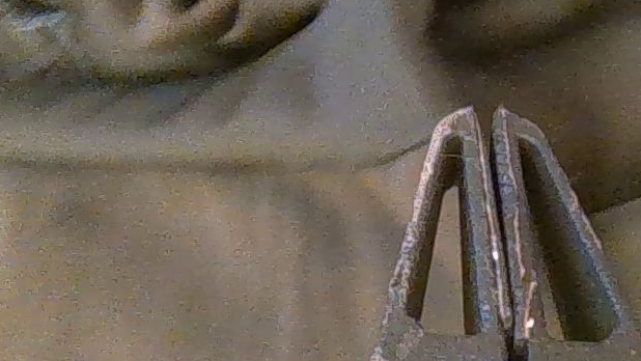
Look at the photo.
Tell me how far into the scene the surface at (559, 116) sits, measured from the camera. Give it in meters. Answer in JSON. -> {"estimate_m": 0.196}
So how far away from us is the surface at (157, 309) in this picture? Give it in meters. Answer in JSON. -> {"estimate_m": 0.250}
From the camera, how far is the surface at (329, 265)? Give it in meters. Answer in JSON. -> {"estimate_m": 0.213}
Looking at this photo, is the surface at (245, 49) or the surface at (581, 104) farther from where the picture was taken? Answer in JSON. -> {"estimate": "surface at (245, 49)"}
